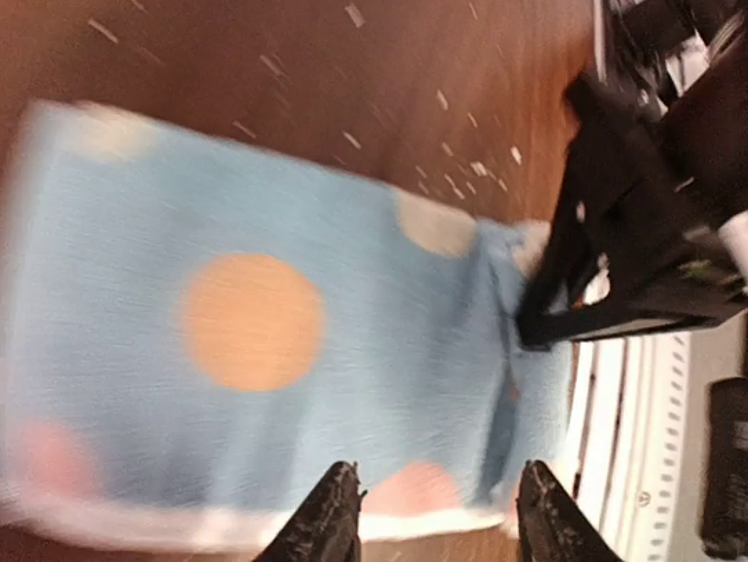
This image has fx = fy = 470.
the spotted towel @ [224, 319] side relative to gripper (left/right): Left.
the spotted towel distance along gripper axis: 6.1 cm.
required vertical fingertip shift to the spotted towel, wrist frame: 0.2 cm up.
